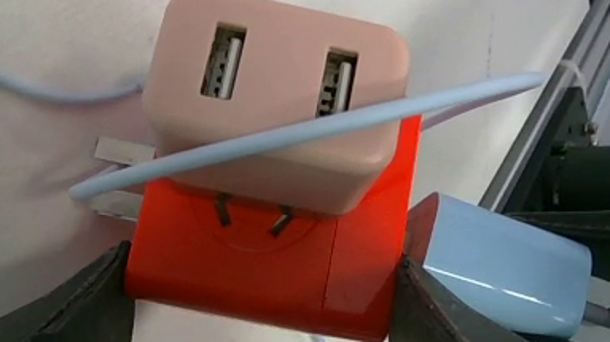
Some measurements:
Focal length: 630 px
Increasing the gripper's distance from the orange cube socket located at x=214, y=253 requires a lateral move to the right.
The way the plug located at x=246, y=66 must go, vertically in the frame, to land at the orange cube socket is down.
